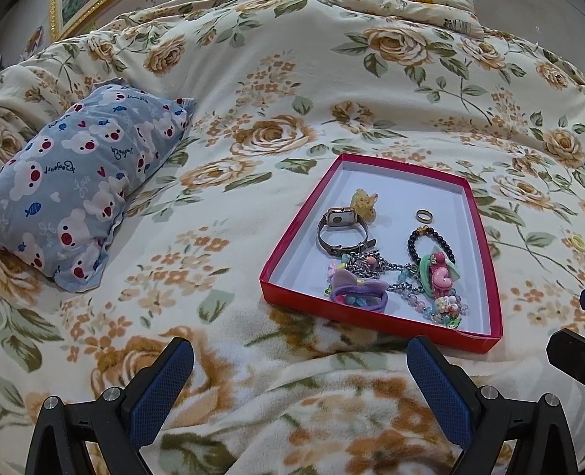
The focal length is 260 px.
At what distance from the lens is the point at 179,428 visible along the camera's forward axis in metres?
0.174

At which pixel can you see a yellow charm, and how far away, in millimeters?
(364, 205), 330 millimeters

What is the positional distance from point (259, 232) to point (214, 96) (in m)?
0.501

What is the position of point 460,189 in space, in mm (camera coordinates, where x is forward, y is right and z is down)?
(384, 290, -90)

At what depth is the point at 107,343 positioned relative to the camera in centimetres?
25.1

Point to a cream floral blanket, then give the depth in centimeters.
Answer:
[254,102], 60.6 centimeters

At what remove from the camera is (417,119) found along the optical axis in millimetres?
584

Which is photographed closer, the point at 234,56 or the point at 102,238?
the point at 102,238

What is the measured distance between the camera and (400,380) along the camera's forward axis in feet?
0.549

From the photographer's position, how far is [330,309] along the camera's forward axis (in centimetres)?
22.3

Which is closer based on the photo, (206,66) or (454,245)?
(454,245)

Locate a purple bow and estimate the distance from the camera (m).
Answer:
[357,293], 0.240 m

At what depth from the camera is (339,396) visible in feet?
0.564

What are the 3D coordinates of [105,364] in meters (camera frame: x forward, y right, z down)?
(0.228, -0.228, 0.146)

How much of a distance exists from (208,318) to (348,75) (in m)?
0.624

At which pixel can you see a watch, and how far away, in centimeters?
(341, 228), 33.2 centimeters

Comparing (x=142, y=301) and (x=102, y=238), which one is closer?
(x=142, y=301)

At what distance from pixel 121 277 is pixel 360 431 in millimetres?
382

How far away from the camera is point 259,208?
417mm

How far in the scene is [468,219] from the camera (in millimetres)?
326

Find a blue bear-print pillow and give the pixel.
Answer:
(73,186)

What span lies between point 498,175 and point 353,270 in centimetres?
45.6

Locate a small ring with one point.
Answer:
(424, 216)
